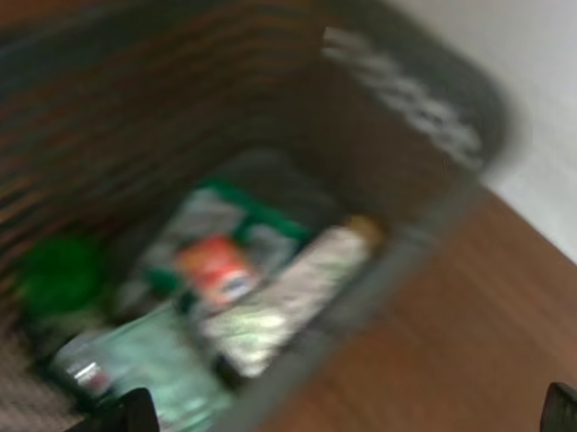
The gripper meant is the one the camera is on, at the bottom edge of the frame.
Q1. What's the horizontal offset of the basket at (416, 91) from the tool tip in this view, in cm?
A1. Right by 5.5 centimeters.

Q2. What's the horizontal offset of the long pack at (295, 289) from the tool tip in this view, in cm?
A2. Left by 6.2 centimeters.

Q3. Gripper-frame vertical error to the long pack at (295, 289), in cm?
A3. Down by 18.2 centimeters.

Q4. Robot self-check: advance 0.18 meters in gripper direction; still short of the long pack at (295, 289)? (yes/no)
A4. Yes.

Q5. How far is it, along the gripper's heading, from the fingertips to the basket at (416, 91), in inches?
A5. 14.3 inches.

